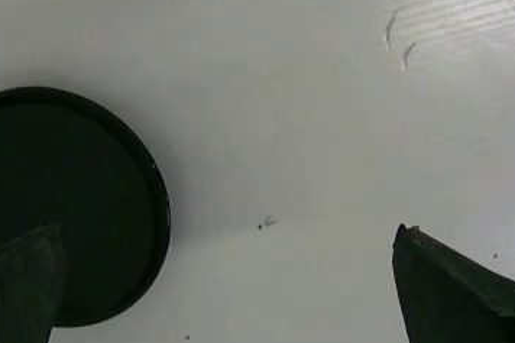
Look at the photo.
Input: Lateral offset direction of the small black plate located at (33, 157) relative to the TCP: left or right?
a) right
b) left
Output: b)
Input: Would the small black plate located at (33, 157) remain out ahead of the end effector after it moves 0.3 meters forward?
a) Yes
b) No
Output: b)
